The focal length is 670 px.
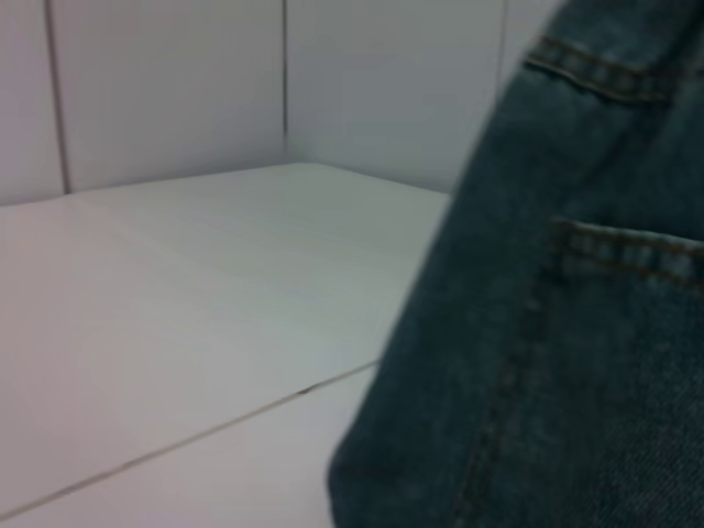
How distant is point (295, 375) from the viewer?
1.343 feet

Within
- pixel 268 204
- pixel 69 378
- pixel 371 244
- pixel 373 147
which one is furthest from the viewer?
pixel 373 147

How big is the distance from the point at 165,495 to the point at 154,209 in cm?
51.9

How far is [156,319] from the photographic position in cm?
48.7

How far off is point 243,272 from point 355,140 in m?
0.456

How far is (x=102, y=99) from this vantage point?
83.8cm

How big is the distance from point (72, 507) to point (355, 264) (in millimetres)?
349

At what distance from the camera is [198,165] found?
951mm

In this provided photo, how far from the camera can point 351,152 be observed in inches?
39.11

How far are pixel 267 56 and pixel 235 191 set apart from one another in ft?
0.788

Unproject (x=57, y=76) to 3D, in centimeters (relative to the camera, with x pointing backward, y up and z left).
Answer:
(-79.6, 22.5, 33.7)

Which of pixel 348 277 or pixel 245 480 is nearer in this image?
pixel 245 480

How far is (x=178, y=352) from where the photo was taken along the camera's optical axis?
0.438m

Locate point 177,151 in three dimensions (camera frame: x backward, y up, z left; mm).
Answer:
(-924, 160, 229)

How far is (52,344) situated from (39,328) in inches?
1.28

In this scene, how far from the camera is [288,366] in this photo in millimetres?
420

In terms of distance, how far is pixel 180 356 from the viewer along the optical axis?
432 millimetres

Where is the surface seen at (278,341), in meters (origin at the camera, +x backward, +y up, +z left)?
(-0.454, -0.050, 0.045)

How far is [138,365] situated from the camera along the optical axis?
421mm

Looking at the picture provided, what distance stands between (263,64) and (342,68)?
0.117 meters

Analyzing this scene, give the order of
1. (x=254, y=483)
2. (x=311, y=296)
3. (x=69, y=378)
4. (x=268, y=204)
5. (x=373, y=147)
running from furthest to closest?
(x=373, y=147) → (x=268, y=204) → (x=311, y=296) → (x=69, y=378) → (x=254, y=483)

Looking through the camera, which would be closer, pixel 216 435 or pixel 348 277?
pixel 216 435

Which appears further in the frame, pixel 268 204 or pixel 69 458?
pixel 268 204
